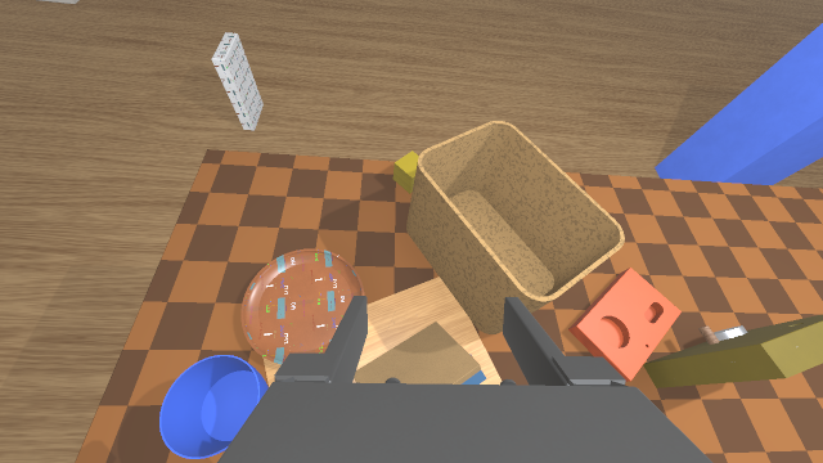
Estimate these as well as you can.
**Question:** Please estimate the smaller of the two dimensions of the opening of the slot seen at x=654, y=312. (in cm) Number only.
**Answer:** 1.7

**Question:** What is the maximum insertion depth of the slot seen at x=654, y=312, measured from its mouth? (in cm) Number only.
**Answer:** 1.4

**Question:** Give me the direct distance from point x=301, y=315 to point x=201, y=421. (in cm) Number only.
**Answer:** 14.1

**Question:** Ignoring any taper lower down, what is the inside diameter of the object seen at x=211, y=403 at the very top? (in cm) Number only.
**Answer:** 8.2

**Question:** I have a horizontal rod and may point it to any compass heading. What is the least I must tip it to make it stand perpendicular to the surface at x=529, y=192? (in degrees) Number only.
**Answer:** 0

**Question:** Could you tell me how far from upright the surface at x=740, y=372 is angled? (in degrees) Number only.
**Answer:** 0

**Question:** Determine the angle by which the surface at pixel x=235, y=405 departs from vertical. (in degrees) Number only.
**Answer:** 90

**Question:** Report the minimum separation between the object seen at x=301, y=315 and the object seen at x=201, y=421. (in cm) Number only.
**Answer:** 1.4

